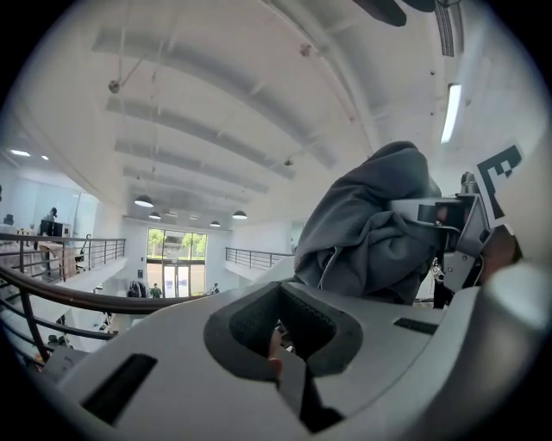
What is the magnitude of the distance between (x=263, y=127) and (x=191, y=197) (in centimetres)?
481.3

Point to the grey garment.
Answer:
(371,233)

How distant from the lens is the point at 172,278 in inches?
212.36

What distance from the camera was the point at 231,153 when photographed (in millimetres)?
3375

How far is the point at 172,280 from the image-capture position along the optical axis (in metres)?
5.382

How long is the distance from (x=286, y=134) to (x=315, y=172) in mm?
1864

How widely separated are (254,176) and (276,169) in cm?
99.2

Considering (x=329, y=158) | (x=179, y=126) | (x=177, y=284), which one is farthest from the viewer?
(x=177, y=284)

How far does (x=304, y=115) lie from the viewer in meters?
2.118

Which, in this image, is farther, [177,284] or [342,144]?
[177,284]

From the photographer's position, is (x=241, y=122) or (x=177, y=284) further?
(x=177, y=284)

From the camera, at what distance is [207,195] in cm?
540.3

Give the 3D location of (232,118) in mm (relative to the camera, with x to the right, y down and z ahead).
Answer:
(-940, -2076, 2247)

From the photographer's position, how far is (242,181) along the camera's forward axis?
4.787 meters

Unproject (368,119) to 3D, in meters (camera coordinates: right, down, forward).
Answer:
(1.624, -1.764, 1.707)

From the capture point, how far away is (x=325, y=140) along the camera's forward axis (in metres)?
2.701

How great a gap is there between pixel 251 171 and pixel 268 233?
2.574 m

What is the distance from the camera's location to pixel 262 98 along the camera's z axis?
1783 millimetres
